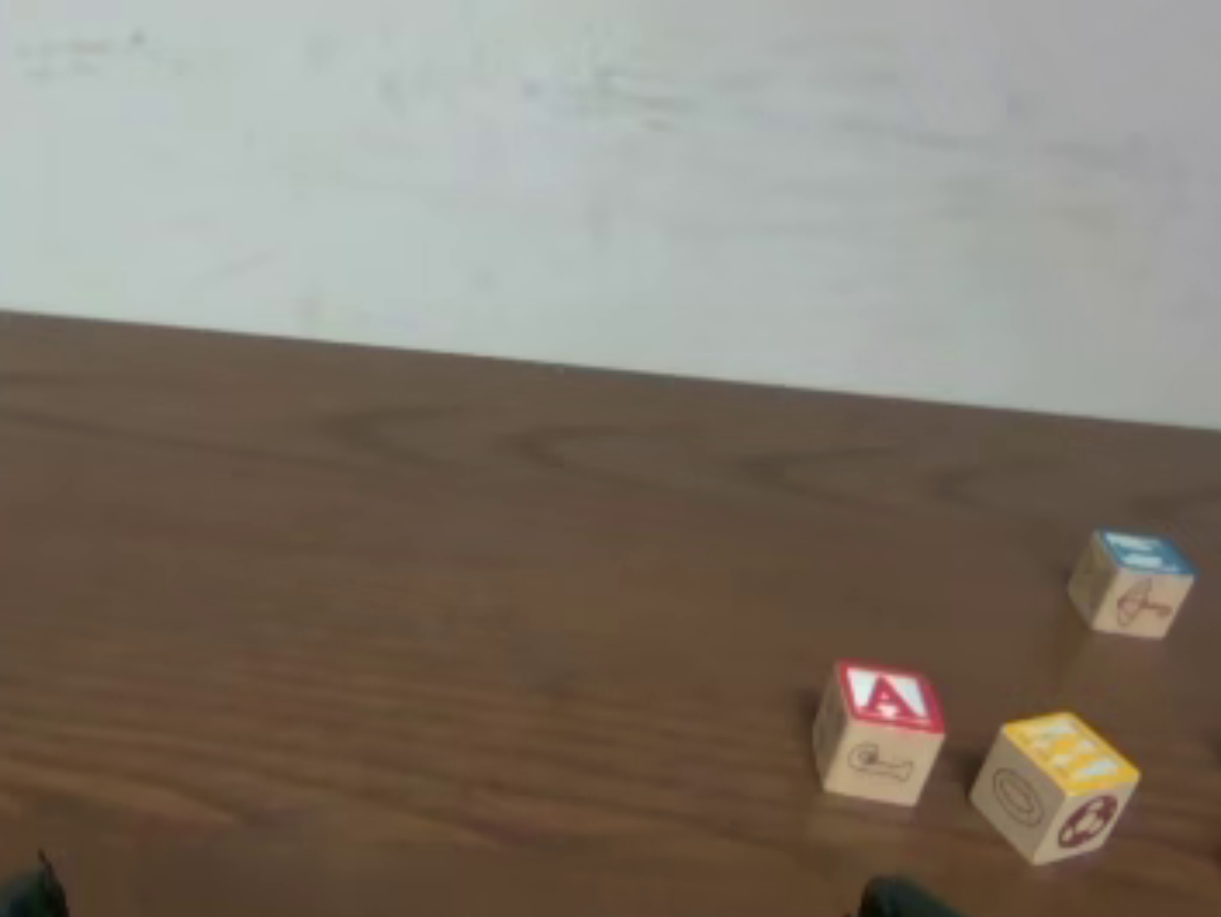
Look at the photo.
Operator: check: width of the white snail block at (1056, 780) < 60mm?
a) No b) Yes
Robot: b
